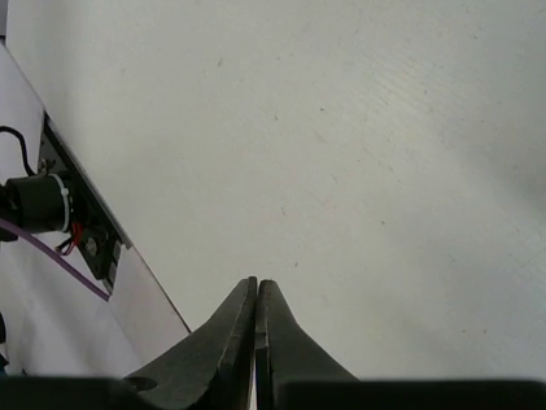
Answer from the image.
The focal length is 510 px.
Assess if the surface at x=474, y=244 is at a larger distance from the camera than the surface at x=301, y=204. Yes or no? Answer: no
Say how far the surface at x=353, y=328 is from the surface at x=534, y=22. In millimeters, please. Answer: That's roughly 172 mm.
Tell me which of the surface at x=411, y=174 and the surface at x=97, y=275 sits nearer to the lens. Answer: The surface at x=411, y=174, it seems.
